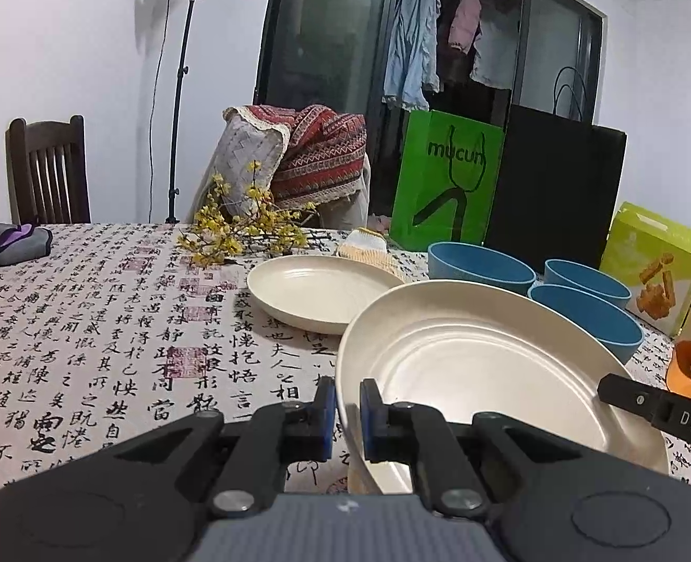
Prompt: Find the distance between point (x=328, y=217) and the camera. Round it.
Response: 137 cm

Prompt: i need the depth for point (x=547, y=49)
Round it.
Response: 211 cm

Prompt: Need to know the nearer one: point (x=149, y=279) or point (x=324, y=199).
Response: point (x=149, y=279)

